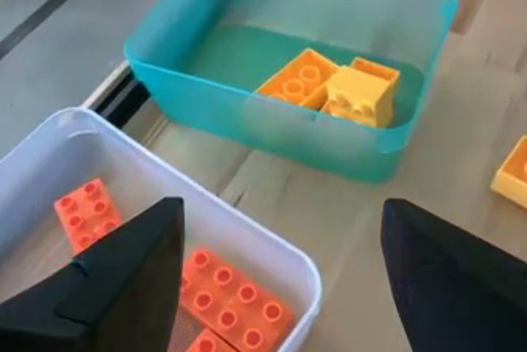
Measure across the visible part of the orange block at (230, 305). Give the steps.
True size ≈ 3.0 cm
Opposite edges: (213, 329), (250, 279)
Size in pixels = √((250 − 213)² + (329 − 279)²) = 62 px
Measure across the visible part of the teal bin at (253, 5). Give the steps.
True size ≈ 19.6 cm
Opposite edges: (158, 3), (426, 91)
Size in pixels = √((426 − 158)² + (91 − 3)²) = 282 px
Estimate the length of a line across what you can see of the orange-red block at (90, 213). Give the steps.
True size ≈ 3.2 cm
Opposite edges: (64, 228), (112, 202)
Size in pixels = √((112 − 64)² + (228 − 202)²) = 55 px
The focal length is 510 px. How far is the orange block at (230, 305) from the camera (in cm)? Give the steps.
Depth = focal length × true size / size in pixels = 510 × 3.0 / 62 = 24.7 cm
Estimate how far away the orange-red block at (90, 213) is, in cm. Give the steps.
Depth = focal length × true size / size in pixels = 510 × 3.2 / 55 = 29.7 cm
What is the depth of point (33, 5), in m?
1.967
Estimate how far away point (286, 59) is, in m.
0.392
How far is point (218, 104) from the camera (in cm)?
31.6
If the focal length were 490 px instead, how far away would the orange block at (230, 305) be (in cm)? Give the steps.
Depth = focal length × true size / size in pixels = 490 × 3.0 / 62 = 23.7 cm
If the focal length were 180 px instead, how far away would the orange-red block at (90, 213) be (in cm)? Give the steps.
Depth = focal length × true size / size in pixels = 180 × 3.2 / 55 = 10.5 cm
